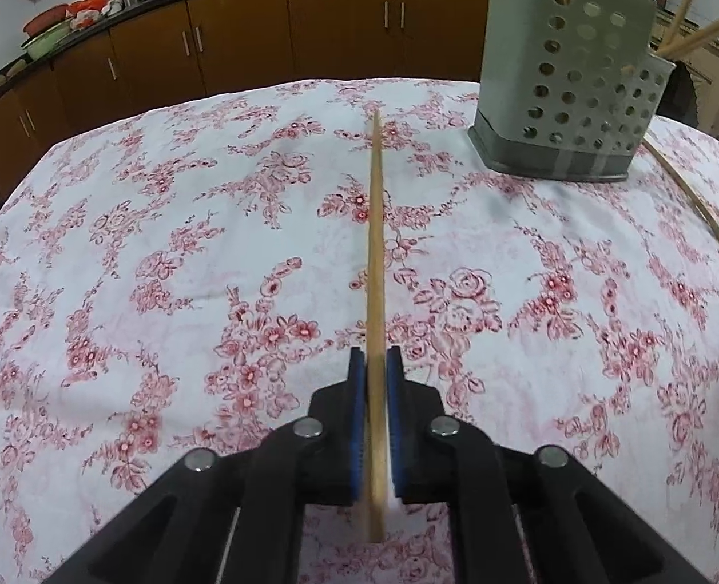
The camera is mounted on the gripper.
Along the camera's viewing axis, pixel (449, 384) is one hundred twenty-eight millimetres out.
The camera's distance to pixel (224, 267) is greater than its distance to pixel (475, 440) by ninety-one millimetres.
In this image, the depth of pixel (278, 448) is roughly seventy-four millimetres.
Along the camera's viewing axis, pixel (519, 8) is one hundred twenty-six millimetres out.
Between pixel (490, 178) and pixel (503, 394), the one more in the foreground is pixel (503, 394).
Pixel (519, 8) lies at a distance from pixel (278, 448) of about two hundred eighteen millimetres.
Pixel (224, 267) and pixel (449, 384) sit about one hundred eighteen millimetres from each other.
